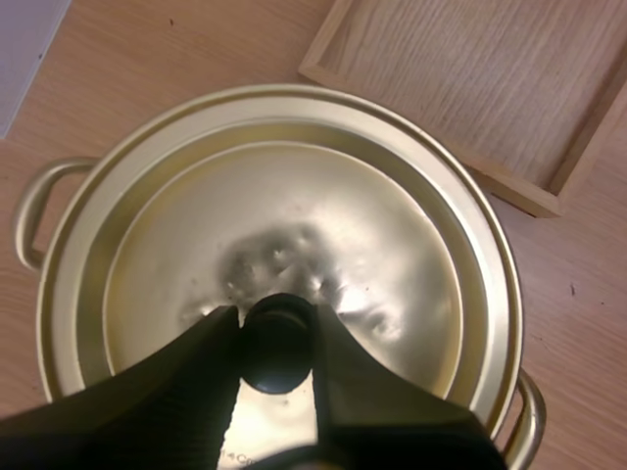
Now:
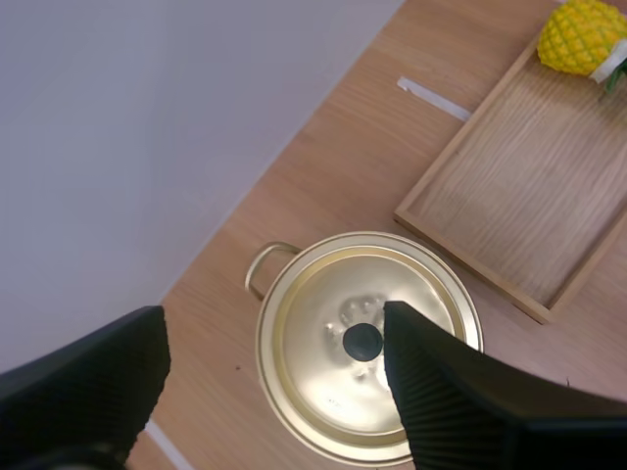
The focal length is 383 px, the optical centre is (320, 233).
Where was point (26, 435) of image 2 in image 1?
on the gripper
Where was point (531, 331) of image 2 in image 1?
[522, 229]
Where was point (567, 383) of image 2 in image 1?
[572, 291]
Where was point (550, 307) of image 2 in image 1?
[556, 192]
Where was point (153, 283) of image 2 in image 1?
out of view
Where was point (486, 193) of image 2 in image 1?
[443, 19]
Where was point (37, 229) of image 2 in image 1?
out of view
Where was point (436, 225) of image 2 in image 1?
[370, 85]
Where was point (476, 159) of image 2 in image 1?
out of view
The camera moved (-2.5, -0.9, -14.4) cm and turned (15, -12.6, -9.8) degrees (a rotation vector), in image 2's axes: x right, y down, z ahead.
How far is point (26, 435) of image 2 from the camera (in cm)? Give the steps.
In image 1: it moves with the camera, so can't triangulate
Estimated depth ~ 6.5 cm
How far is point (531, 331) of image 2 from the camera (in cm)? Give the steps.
In image 1: (522, 229)
Lens distortion: small
With the camera's turn undone = (522, 229) rotated by (-15, 12.6, 9.8) degrees = (648, 390)
Parallax in x = 648 - 531 = 117 px
Pixels from centre = 648 - 320 = 328 px
Depth = (focal length * move right - pixels from centre * move ahead) / parallax = (383 * (-2.5) - 328 * (-14.4)) / 117 = (-957.5 - (-4723.2)) / 117 = 3765.7 / 117 = 32.2 cm
